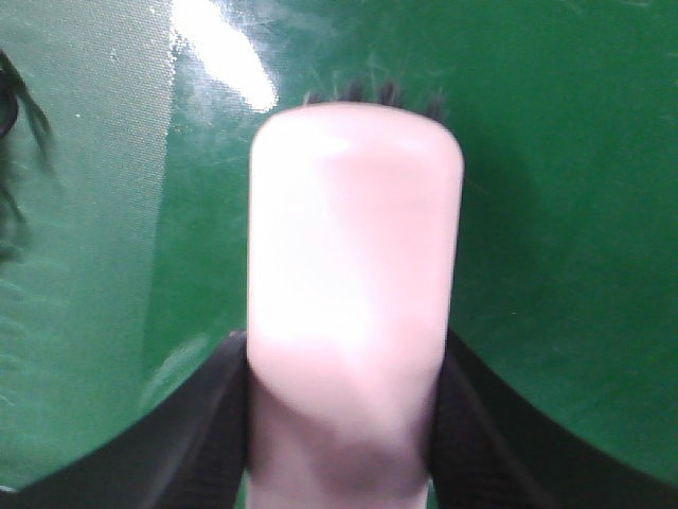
[INFO] viewer distance to pixel [492, 337]: 233 mm
[INFO] which farther pixel [154, 18] or pixel [441, 401]: Pixel [154, 18]
[INFO] camera range to pixel [222, 162]: 222 mm
[INFO] pixel [336, 79] depth (from camera): 208 mm
[INFO] distance camera to pixel [24, 241]: 241 mm
